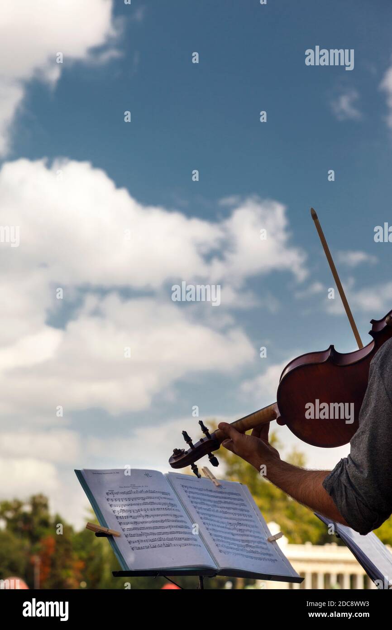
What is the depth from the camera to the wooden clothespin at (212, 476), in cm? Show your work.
Edge pixels: (202, 466), (219, 486)
Real size across the view ~ 13.0 cm
Size in the image = sqrt((219 - 202)**2 + (486 - 466)**2) = 26 px
Focal length ~ 650 px
Depth = focal length * real size / size in the image = 650 * 13.0 / 26 = 325.0 cm
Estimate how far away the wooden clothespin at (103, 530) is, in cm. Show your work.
Edge pixels: (85, 526), (120, 534)
Real size across the view ~ 14.3 cm
Size in the image = sqrt((120 - 85)**2 + (534 - 526)**2) = 36 px
Depth = focal length * real size / size in the image = 650 * 14.3 / 36 = 258.2 cm
